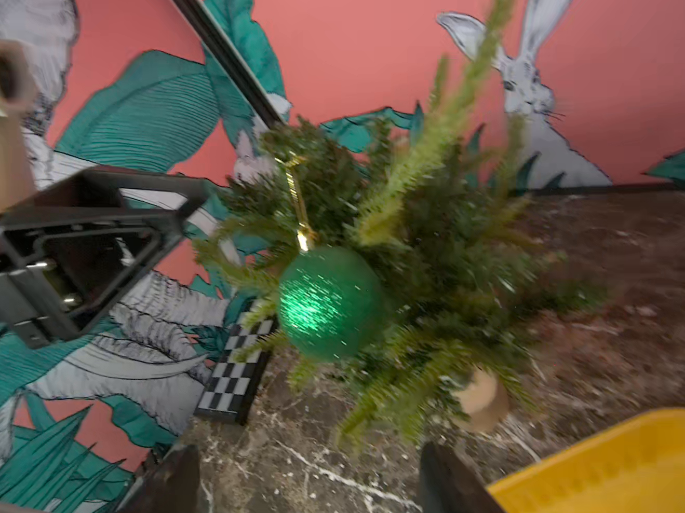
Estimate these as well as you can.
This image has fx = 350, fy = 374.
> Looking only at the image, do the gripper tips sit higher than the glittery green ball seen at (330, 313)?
No.
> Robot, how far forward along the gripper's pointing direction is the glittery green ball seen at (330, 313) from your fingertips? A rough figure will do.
Around 8 centimeters.
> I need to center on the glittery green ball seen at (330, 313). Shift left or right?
Right.
